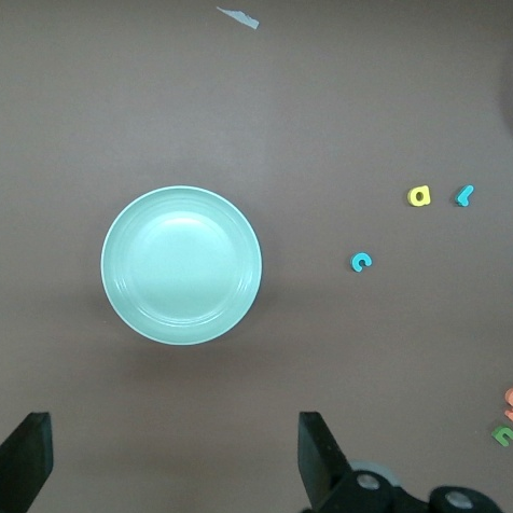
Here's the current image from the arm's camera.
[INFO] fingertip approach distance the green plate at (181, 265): 37.4 centimeters.
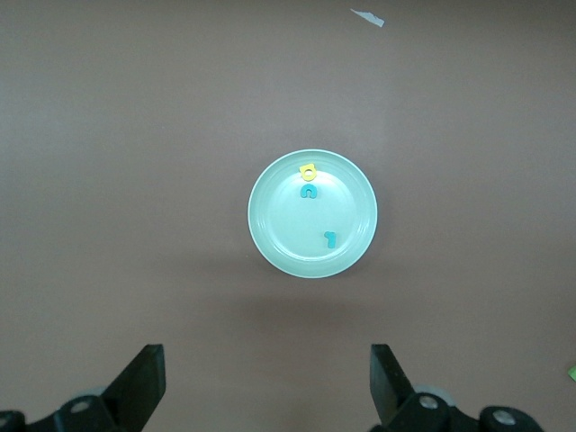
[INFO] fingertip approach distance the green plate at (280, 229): 39.4 centimeters.
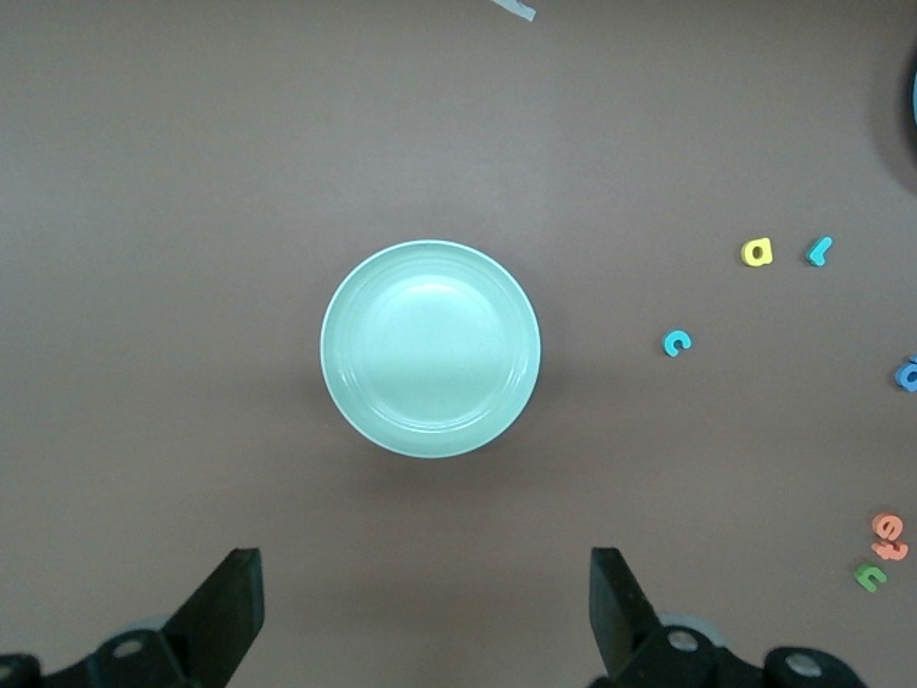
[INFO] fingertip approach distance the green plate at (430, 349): 35.9 centimeters.
